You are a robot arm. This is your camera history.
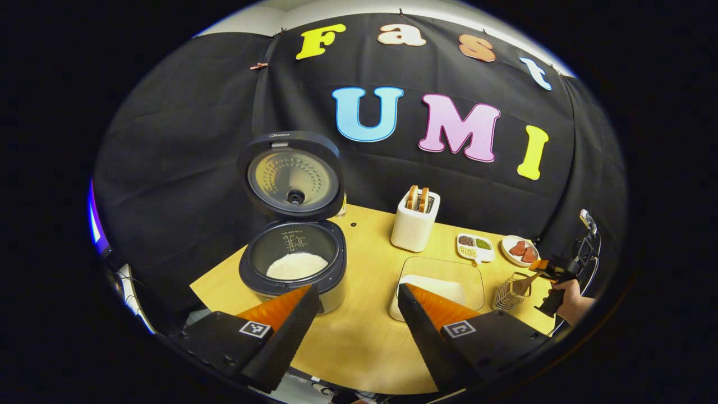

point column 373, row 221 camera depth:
75.3 centimetres
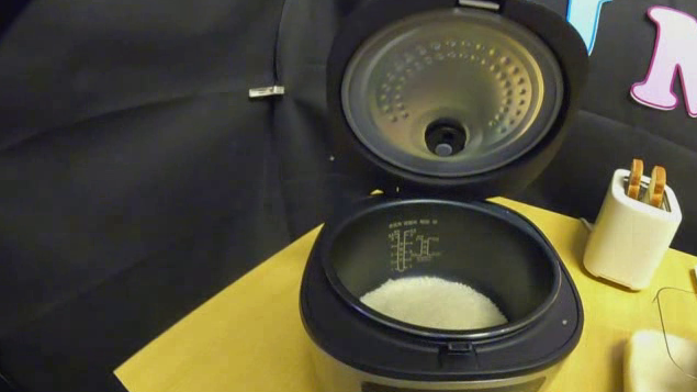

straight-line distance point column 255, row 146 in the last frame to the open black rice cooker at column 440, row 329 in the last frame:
91.0 centimetres
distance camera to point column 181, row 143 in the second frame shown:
80.1 centimetres
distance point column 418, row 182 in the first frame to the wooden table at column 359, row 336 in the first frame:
71.1 centimetres
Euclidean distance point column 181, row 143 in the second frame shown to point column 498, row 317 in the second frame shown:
81.1 centimetres
